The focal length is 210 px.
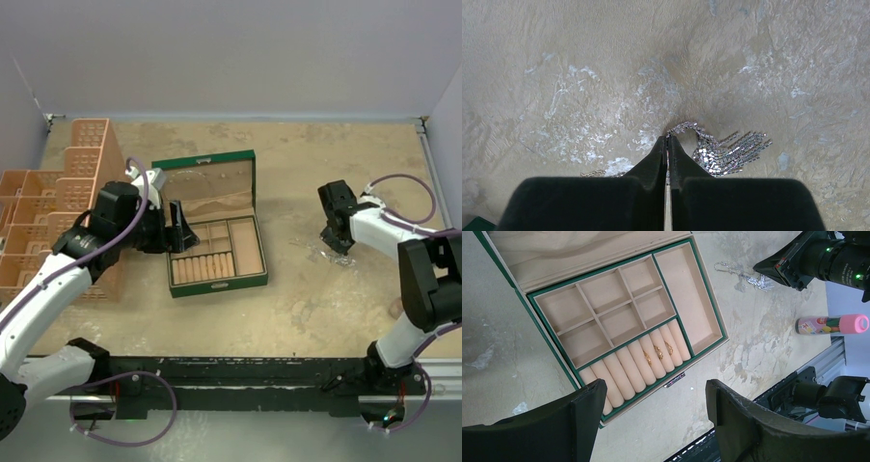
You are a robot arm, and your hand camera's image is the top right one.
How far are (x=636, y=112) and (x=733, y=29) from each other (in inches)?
3.21

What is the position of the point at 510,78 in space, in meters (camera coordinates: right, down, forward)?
(-0.112, -0.029, 0.145)

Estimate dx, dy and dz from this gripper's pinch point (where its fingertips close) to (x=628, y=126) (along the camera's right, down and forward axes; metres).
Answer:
(-0.028, -0.010, 0.002)

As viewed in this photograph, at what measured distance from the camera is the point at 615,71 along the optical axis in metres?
0.137

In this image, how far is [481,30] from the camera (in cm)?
13.4

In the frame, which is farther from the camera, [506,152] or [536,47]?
[506,152]

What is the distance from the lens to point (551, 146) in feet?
0.536

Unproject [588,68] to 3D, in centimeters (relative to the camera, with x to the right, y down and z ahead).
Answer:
(-5.4, -3.3, 13.8)

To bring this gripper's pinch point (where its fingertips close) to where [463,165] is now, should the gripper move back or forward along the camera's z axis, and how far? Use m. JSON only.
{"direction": "forward", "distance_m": 0.029}

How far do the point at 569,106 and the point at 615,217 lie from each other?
13.7 cm

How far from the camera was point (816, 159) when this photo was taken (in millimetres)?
149

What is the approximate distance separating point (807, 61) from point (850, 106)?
0.043 m

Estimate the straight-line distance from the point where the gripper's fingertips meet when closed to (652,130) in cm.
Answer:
1.3

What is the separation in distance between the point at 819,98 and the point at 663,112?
3.97 inches

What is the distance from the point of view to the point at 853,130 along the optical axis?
13.8 cm

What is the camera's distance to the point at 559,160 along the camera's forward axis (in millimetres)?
168

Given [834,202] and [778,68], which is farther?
[834,202]

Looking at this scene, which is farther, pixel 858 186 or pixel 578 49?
pixel 858 186

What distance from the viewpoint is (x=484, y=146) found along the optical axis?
0.555 feet

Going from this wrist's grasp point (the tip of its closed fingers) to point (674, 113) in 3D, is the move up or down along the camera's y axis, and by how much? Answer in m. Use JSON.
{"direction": "up", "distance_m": 0.019}

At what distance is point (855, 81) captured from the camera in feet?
0.416

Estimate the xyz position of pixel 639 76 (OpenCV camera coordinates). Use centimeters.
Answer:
(-2.0, -2.8, 13.7)

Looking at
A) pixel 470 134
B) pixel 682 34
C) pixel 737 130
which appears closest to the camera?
pixel 682 34

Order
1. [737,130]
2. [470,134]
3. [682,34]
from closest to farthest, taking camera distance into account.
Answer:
[682,34] → [737,130] → [470,134]

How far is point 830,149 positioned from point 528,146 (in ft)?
0.744

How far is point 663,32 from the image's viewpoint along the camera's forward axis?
0.125 meters

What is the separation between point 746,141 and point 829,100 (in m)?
0.057
